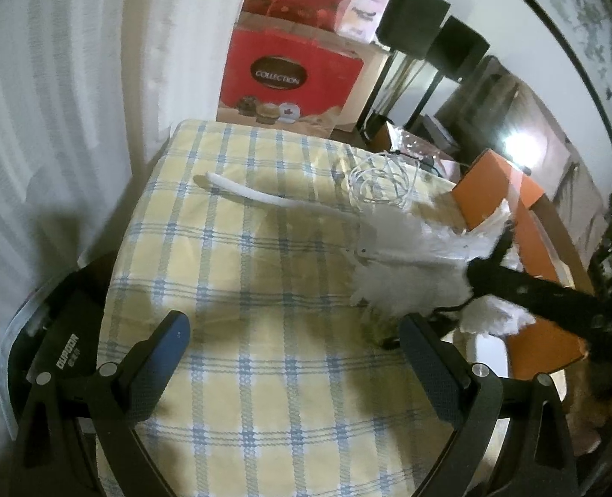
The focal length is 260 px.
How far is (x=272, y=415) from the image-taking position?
0.14m

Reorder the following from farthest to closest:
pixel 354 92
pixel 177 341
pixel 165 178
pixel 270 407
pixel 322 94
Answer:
pixel 354 92 > pixel 322 94 > pixel 165 178 > pixel 270 407 > pixel 177 341

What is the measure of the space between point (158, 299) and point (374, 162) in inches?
11.00

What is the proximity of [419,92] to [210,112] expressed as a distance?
89.7 cm

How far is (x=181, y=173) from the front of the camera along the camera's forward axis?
0.21 meters

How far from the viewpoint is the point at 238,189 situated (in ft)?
0.70

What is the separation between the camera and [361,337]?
181mm

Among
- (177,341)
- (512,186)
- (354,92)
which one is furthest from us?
(354,92)

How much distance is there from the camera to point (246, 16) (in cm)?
38.3

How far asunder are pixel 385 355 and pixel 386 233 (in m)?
0.09

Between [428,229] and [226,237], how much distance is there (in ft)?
0.54

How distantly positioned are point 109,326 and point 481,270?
9.02 inches

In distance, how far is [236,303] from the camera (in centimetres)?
16.8

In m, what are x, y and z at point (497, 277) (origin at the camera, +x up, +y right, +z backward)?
(-0.017, 0.107, -0.120)

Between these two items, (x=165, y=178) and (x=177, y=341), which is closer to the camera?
(x=177, y=341)

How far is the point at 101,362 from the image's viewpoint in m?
0.12

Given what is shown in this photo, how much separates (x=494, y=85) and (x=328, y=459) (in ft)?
4.06

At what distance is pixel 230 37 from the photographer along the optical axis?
30.5 cm

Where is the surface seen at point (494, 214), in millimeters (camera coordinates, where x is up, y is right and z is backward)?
(32, 191, -217)

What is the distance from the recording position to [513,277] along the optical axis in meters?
0.11

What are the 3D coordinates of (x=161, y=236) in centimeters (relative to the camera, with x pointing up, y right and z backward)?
(0.9, -10.5, -17.4)

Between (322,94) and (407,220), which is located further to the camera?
(322,94)

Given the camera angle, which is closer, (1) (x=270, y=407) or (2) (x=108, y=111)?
(1) (x=270, y=407)
